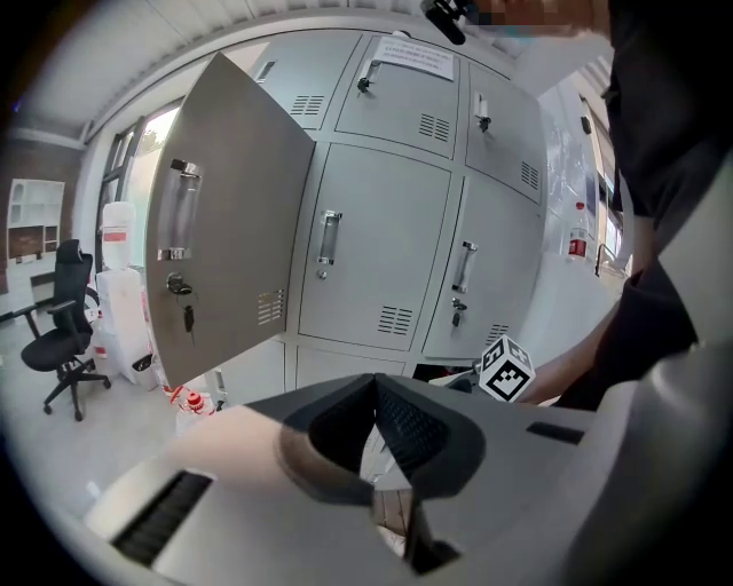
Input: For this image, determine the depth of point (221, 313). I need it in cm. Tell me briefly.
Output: The depth of point (221, 313) is 20.4 centimetres.
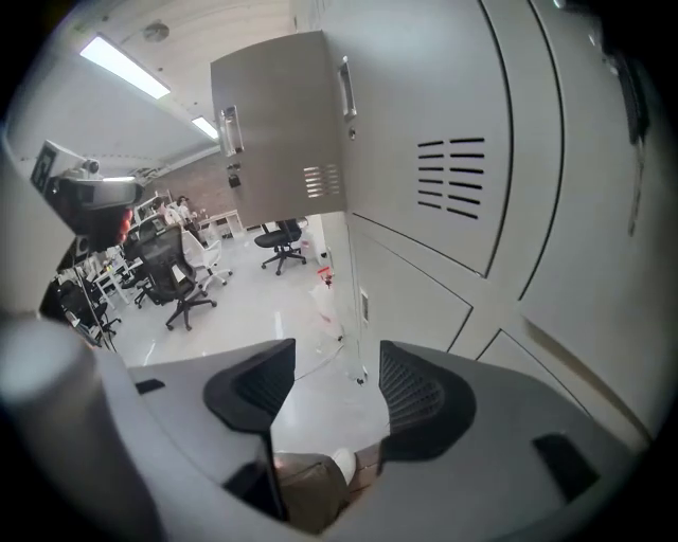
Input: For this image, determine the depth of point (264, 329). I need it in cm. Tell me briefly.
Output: The depth of point (264, 329) is 127.1 centimetres.
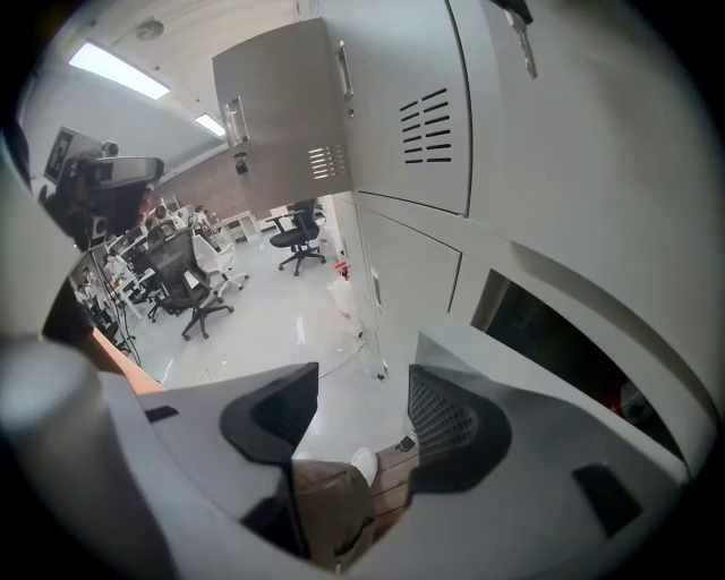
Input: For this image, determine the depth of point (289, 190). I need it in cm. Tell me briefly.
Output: The depth of point (289, 190) is 33.3 centimetres.
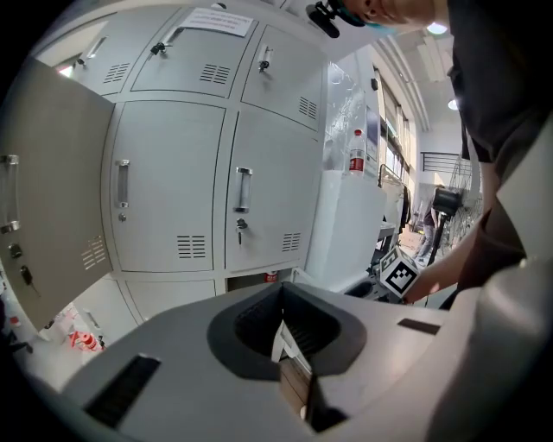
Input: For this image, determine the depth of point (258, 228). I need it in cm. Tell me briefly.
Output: The depth of point (258, 228) is 35.4 centimetres.
